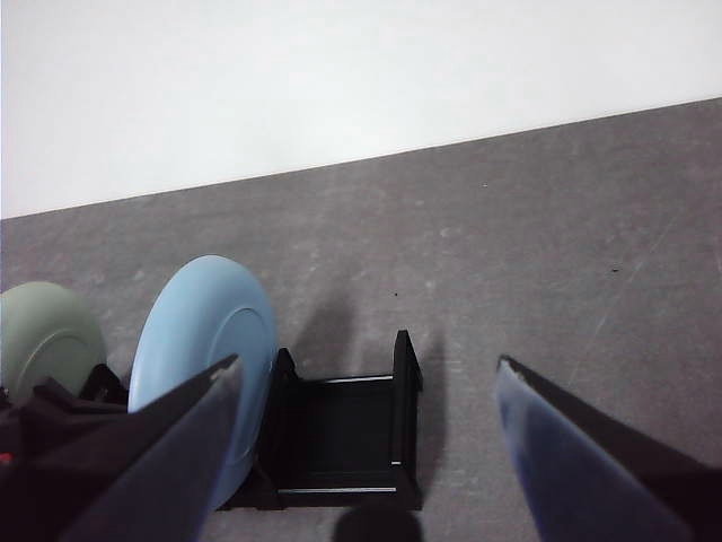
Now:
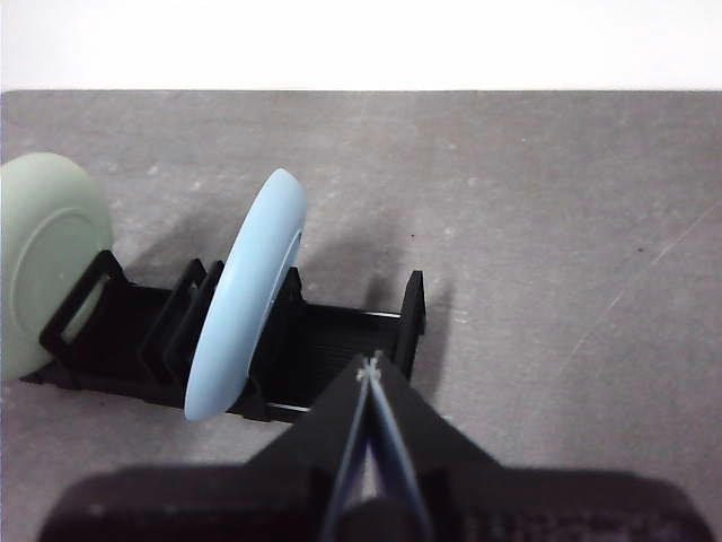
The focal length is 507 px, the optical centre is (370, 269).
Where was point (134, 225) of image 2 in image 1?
[127, 332]
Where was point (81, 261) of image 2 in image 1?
[77, 379]
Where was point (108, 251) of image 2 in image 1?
[102, 364]
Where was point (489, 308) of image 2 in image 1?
[481, 353]
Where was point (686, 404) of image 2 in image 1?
[689, 416]
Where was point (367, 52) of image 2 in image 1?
[325, 130]
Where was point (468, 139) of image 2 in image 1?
[434, 193]
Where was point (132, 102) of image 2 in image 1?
[112, 213]
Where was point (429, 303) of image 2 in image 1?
[422, 358]
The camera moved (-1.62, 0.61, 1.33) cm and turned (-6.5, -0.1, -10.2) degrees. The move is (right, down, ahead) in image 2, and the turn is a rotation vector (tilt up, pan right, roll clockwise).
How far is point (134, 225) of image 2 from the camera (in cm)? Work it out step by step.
In image 1: (127, 332)
Lens distortion: small
Without the rotation = (127, 332) rotated by (6.5, 0.1, 10.2) degrees = (127, 231)
Disparity in x = 127 - 134 = -7 px, too small to triangulate
Estimated depth: about 61.7 cm
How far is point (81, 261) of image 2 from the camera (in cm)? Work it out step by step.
In image 1: (77, 379)
Lens distortion: small
Without the rotation = (77, 379) rotated by (6.5, 0.1, 10.2) degrees = (72, 268)
Disparity in x = 72 - 81 = -9 px, too small to triangulate
Estimated depth: about 46.0 cm
